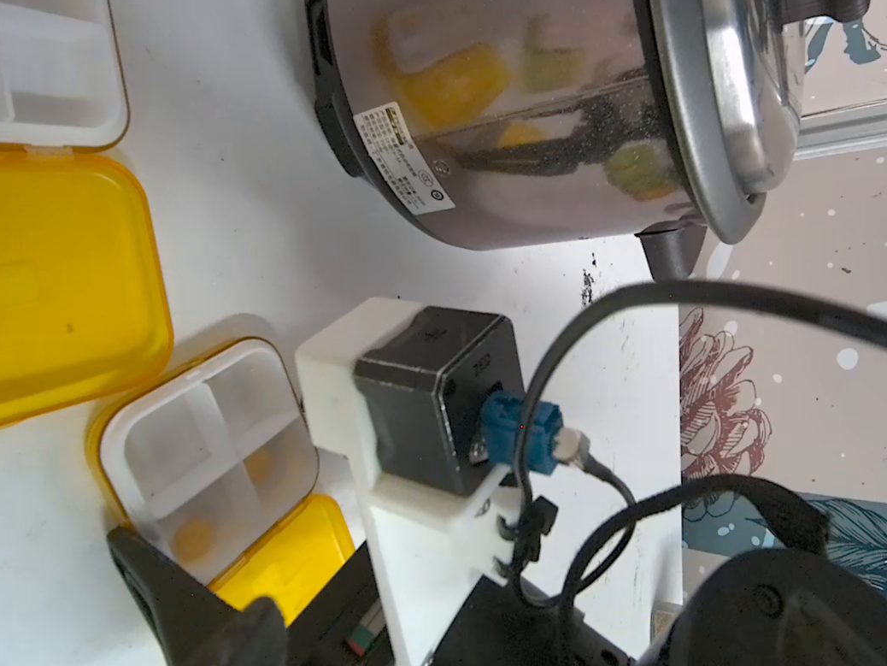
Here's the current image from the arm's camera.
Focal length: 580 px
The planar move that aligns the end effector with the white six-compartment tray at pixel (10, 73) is 14 cm left and 7 cm up.
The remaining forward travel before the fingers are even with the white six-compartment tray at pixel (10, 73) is 11 cm.
